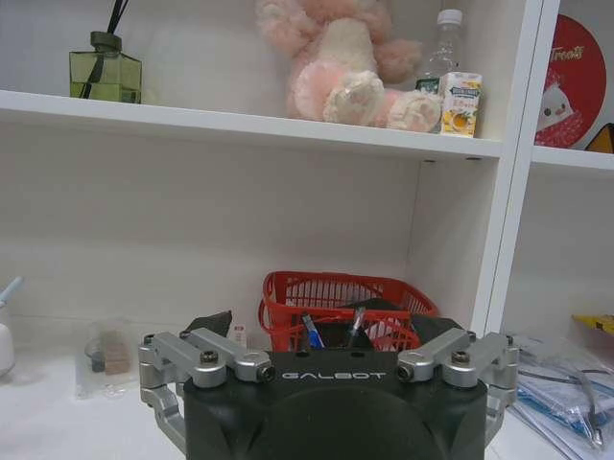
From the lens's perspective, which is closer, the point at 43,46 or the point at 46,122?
the point at 46,122

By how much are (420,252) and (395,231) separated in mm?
67

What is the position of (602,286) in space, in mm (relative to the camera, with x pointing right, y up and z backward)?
(585, -104, -725)

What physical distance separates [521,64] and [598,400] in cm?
43.6

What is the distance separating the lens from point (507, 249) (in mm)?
442

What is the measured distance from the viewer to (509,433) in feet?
1.484

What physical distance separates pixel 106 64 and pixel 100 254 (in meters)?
0.307

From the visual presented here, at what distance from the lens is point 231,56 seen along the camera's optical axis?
0.606 meters

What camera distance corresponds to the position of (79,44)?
58.7 centimetres

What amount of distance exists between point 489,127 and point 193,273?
1.664 ft

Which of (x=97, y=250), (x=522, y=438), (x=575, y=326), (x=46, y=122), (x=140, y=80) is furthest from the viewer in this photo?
(x=575, y=326)

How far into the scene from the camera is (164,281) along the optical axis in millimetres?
659

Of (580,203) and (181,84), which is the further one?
(580,203)

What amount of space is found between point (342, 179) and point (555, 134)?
34.2cm

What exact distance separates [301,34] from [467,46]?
0.232 meters

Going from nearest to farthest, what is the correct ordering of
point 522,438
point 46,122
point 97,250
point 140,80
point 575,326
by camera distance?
1. point 522,438
2. point 46,122
3. point 140,80
4. point 97,250
5. point 575,326

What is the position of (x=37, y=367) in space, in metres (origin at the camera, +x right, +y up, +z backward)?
(-0.357, -0.183, -0.503)

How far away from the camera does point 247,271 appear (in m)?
0.666

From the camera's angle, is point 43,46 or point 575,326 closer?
point 43,46

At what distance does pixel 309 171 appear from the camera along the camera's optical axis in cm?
64.4

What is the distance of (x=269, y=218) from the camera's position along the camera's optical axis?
65.3 centimetres

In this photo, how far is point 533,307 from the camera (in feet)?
2.367

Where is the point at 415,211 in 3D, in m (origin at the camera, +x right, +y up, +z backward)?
(0.199, 0.037, -0.658)
